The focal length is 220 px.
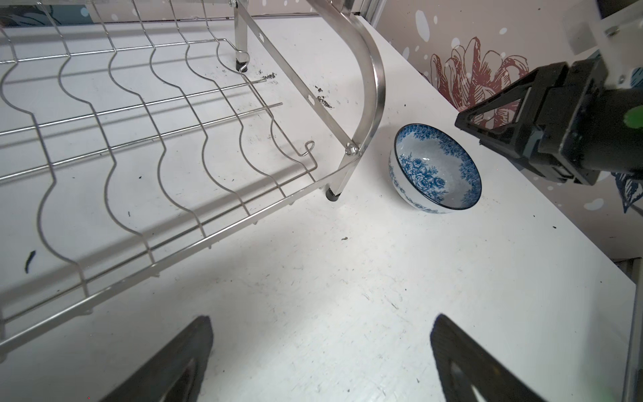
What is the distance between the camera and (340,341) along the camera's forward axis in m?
0.202

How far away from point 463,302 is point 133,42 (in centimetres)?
51.4

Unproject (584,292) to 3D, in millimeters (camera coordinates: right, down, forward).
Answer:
(370, 126, 317)

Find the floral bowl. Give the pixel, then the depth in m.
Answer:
[434, 174], 0.317 m

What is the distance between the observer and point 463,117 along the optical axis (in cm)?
24.4

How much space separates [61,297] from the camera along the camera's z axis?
0.164 m

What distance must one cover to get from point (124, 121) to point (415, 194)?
0.321 meters

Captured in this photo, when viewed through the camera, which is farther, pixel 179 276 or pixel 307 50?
pixel 307 50

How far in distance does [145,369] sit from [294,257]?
16.2 cm

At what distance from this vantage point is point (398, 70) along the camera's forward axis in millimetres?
473

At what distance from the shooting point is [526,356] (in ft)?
0.806

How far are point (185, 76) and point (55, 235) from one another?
213 millimetres

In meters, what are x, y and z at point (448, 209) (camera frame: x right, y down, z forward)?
(0.141, 0.014, 0.249)

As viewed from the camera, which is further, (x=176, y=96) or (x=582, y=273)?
(x=582, y=273)

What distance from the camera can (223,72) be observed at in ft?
1.051

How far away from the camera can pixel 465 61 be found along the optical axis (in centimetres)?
48.4

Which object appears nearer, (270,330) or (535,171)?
(270,330)

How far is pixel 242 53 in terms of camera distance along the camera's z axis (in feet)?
1.030
